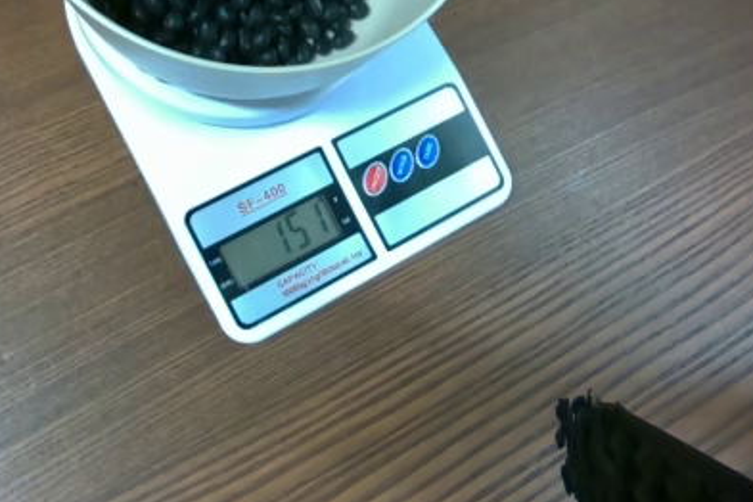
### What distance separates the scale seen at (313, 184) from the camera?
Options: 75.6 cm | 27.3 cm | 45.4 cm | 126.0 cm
27.3 cm

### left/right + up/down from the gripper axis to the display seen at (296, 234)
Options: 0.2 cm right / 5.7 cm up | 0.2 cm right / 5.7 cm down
0.2 cm right / 5.7 cm down

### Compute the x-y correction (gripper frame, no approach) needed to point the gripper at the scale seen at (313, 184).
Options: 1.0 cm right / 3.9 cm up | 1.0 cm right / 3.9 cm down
1.0 cm right / 3.9 cm down

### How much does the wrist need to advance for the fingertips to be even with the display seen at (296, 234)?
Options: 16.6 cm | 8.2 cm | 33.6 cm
16.6 cm

